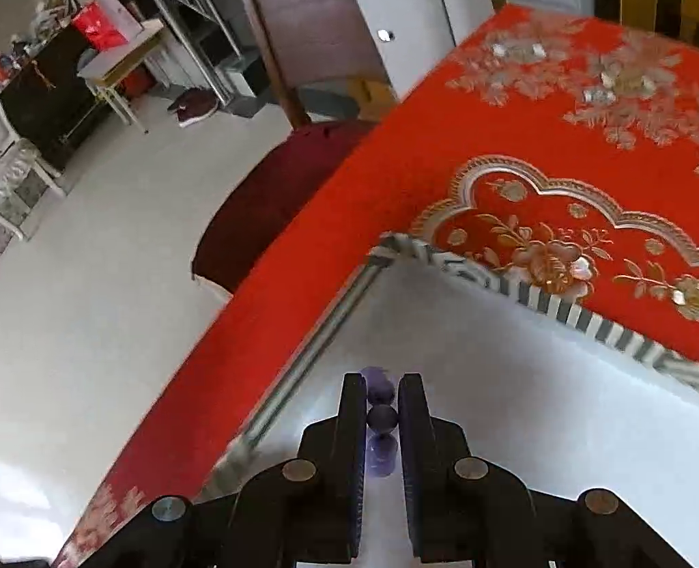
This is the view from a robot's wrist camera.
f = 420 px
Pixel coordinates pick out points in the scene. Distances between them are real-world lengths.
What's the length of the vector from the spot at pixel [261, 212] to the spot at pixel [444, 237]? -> 23.4 inches
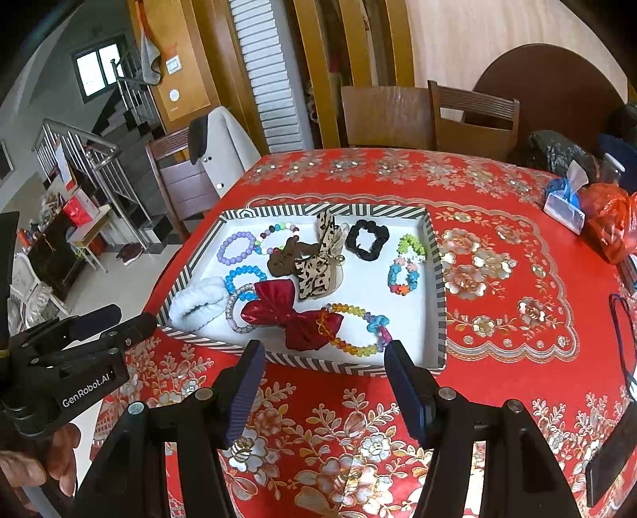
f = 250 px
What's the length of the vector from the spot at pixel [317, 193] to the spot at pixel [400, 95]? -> 26.6 inches
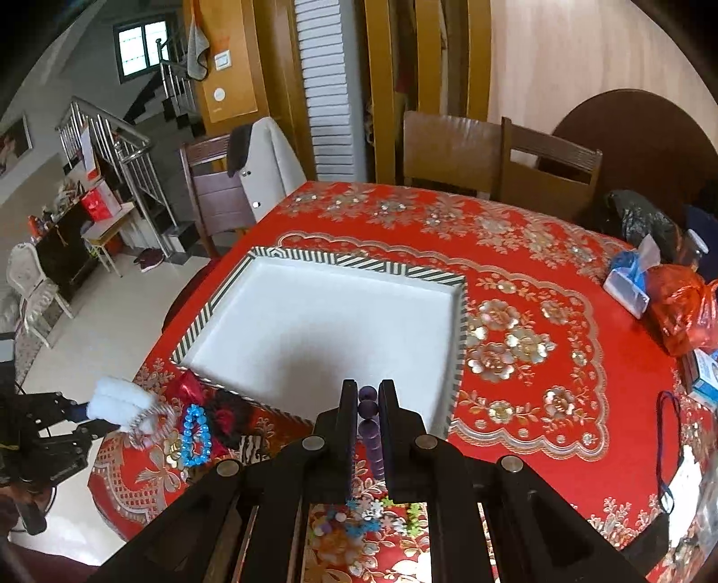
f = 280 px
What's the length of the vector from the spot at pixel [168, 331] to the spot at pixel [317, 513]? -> 13.6 inches
